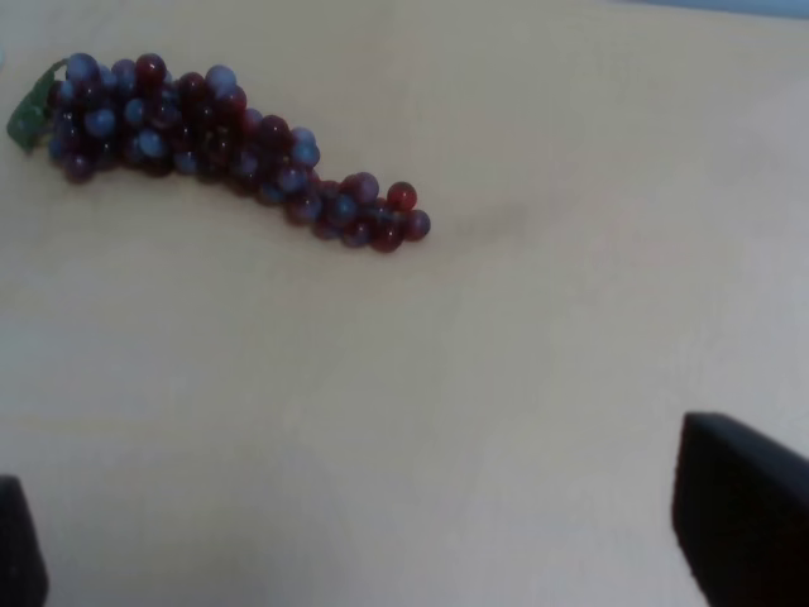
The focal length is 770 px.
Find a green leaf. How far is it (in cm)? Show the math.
Position in the image: (27, 123)
Edge pixels: (17, 142), (57, 62)
Size in the image = sqrt((57 - 17)^2 + (142 - 62)^2) = 89 px
True size: about 6.4 cm
Distance from the camera = focal length * true size / size in the image = 770 * 6.4 / 89 = 55.4 cm
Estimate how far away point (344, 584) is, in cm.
36.2
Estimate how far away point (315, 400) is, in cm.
41.9
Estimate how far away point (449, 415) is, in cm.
40.7
